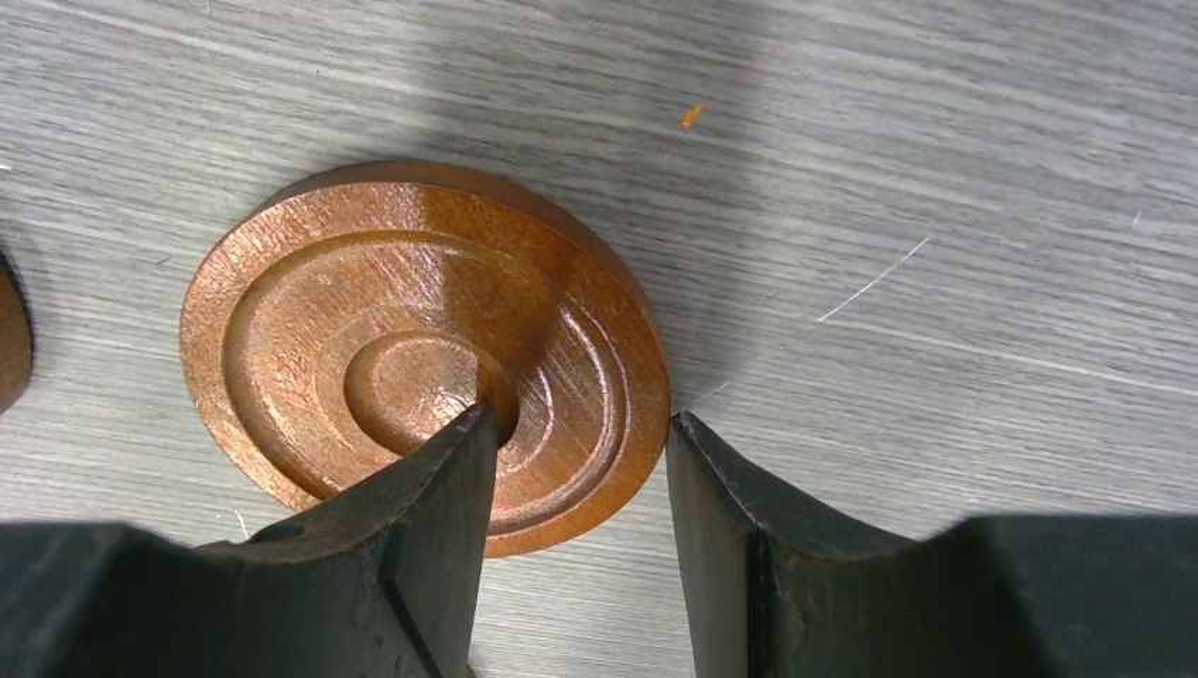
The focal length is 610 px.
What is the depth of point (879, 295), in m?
0.133
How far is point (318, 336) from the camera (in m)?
0.133
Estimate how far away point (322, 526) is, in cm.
7.6
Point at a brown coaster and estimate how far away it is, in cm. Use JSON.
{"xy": [410, 295], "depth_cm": 12.7}
